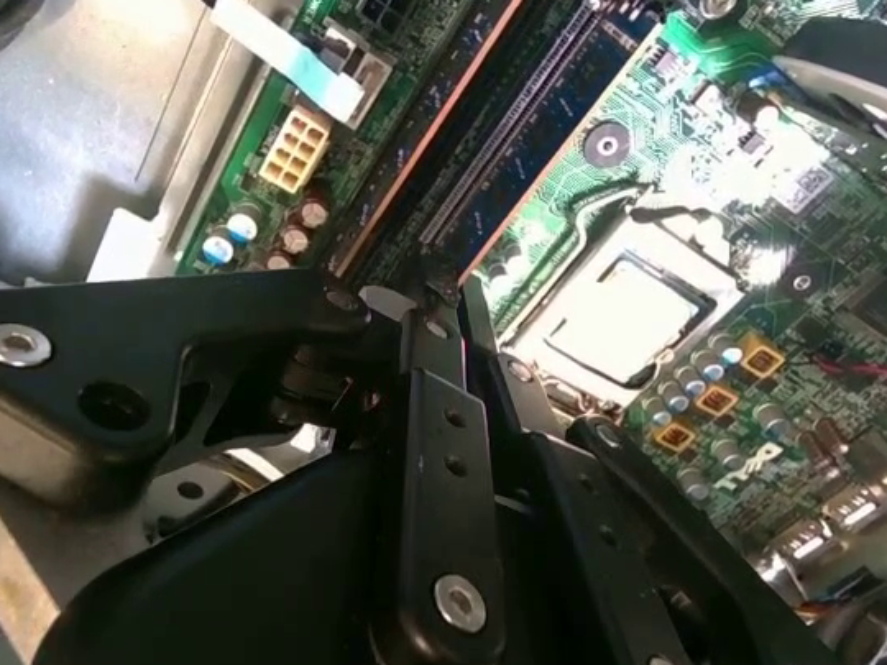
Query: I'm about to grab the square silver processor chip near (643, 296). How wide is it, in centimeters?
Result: 5.5cm
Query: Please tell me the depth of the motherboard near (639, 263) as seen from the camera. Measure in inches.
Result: 7.1in
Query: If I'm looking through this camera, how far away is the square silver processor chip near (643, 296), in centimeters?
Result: 18.5cm
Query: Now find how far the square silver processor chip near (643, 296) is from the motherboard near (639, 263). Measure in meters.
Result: 0.011m
